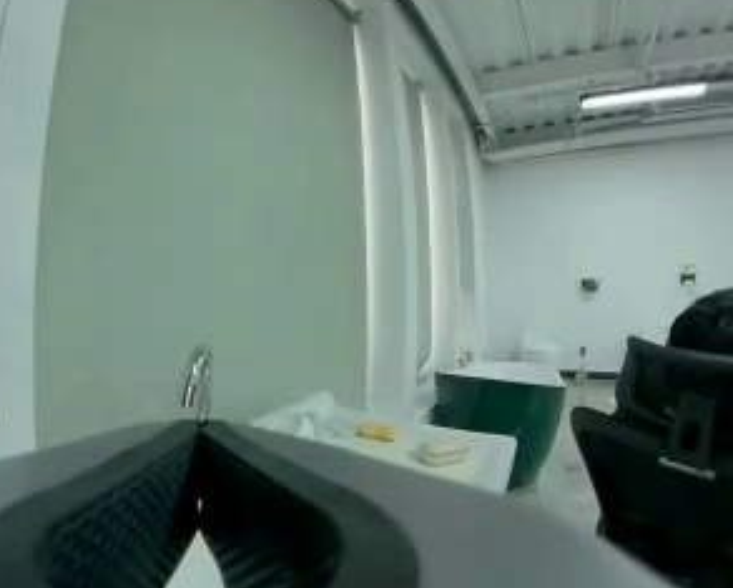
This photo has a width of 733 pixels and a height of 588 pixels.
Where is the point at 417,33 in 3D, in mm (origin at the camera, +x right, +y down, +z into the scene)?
(469, -1725, 2360)

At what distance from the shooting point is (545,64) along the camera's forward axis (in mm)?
3031

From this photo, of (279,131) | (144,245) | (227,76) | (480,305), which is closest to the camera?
(144,245)

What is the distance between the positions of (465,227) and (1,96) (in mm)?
3238

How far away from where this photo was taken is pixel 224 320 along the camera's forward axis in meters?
0.96

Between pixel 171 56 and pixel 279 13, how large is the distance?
66.1 cm

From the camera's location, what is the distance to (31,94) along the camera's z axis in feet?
1.10

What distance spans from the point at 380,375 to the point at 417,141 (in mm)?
1574

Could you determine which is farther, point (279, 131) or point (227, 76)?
point (279, 131)

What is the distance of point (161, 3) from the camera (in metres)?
0.70

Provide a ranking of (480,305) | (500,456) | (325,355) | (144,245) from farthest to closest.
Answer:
(480,305), (325,355), (500,456), (144,245)

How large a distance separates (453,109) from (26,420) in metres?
3.52

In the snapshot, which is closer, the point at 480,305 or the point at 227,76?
the point at 227,76

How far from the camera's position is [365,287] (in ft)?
5.94

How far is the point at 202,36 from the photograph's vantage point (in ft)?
2.74

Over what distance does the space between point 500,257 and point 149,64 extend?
4.38 m

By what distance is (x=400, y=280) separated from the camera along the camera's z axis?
1.80m

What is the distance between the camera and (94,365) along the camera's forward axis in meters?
0.62

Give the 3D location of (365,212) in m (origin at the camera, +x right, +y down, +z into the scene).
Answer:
(0.003, -0.378, 1.805)

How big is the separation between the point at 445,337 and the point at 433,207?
87.1cm

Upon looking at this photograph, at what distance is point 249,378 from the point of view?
1074 millimetres

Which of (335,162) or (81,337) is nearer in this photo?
(81,337)

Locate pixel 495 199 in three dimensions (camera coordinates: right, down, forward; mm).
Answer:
(1540, -1047, 4575)
